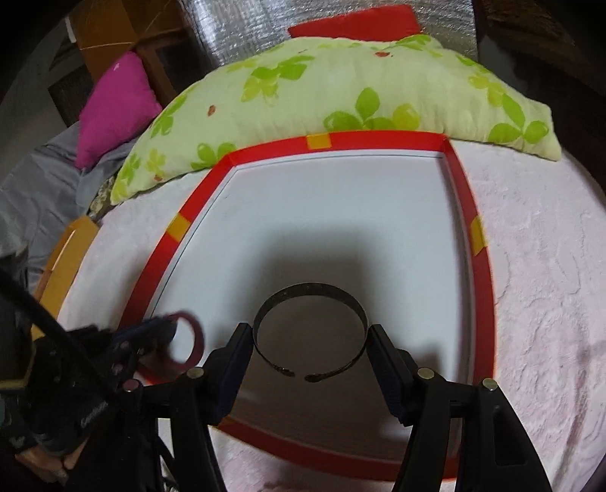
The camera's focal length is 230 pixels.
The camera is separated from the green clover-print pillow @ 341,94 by 21.9 cm.
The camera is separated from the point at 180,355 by 14.8 cm.
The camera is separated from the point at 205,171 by 32.8 cm.
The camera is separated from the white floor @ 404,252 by 14.9 cm.
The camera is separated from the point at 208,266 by 19.1 cm.
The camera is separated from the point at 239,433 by 9.3 cm.
